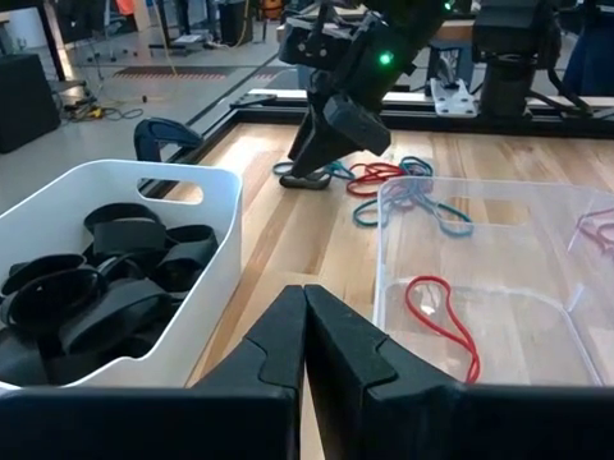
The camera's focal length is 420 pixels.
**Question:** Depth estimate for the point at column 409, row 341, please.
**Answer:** 265 mm

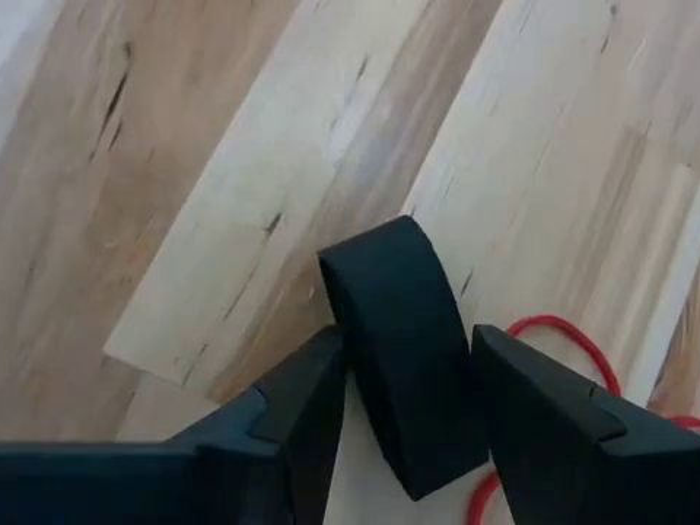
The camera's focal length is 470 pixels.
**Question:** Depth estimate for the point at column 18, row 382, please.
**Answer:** 95 mm

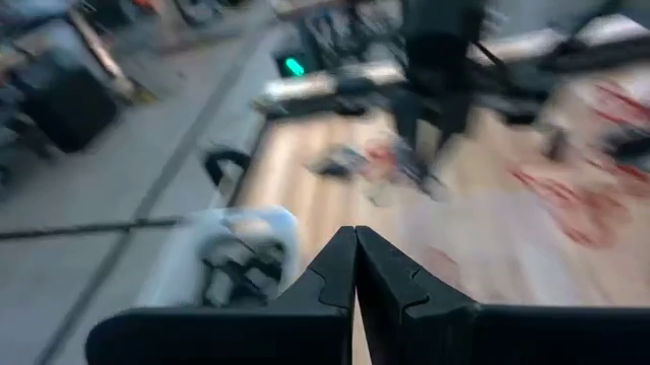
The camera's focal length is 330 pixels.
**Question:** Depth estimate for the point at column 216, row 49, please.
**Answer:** 4294 mm

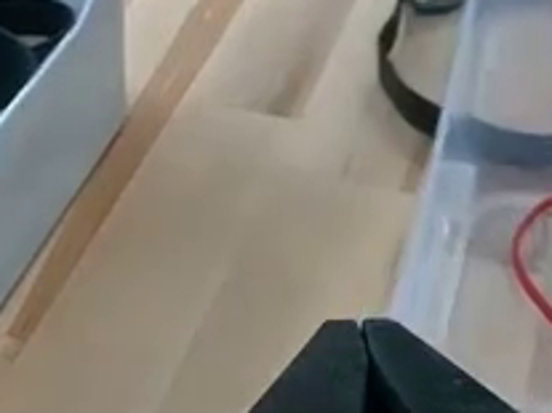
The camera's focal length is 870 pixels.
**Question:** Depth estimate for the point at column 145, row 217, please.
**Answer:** 272 mm

